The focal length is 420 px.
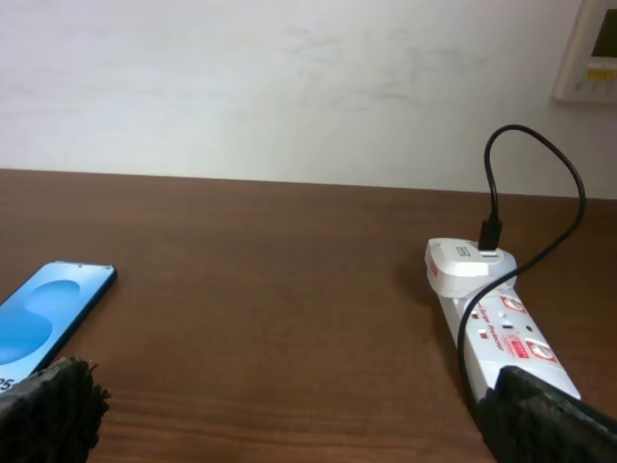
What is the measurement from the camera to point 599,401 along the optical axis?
30.7cm

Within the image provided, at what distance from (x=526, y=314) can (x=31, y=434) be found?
1.204 ft

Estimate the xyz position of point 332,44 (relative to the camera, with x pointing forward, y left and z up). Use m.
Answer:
(0.535, -0.030, 0.240)

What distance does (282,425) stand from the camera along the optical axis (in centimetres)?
27.3

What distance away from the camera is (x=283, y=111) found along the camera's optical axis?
0.577 metres

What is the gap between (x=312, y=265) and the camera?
0.438 m

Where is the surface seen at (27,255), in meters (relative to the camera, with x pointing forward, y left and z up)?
(0.424, 0.293, -0.025)

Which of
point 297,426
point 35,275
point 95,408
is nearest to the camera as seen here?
point 95,408

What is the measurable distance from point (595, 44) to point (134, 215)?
0.607m

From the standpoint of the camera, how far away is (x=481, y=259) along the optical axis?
14.05 inches

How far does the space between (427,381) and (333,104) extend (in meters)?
0.388

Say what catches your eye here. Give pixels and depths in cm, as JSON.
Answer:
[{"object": "power strip", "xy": [505, 331], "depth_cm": 32.9}]

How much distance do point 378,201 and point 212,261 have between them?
26.2 centimetres

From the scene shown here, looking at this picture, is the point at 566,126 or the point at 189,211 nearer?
the point at 189,211

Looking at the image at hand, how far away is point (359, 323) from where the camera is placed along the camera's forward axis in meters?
0.364

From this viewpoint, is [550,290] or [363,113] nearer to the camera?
[550,290]

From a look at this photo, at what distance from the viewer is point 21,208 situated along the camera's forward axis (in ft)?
1.670

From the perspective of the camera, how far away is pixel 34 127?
1.928 feet
